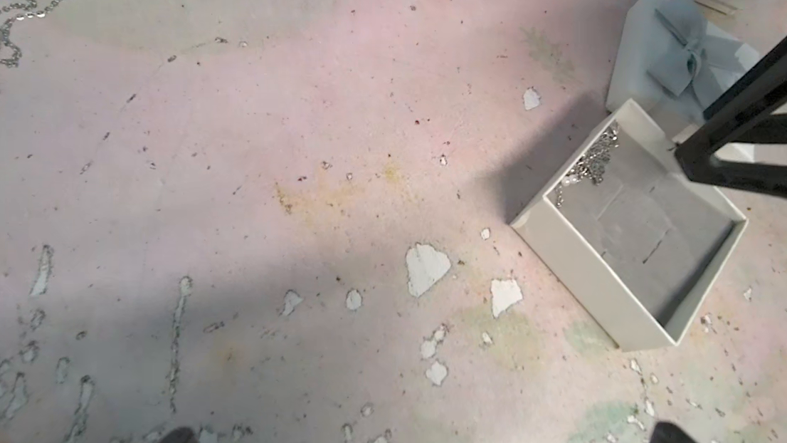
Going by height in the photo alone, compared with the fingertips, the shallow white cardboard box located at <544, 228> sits higher.
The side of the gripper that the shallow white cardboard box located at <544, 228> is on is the right.
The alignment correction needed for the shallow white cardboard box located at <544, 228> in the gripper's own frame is 0.051 m right and 0.026 m down.
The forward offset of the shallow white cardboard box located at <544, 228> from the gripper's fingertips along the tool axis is 0.103 m.
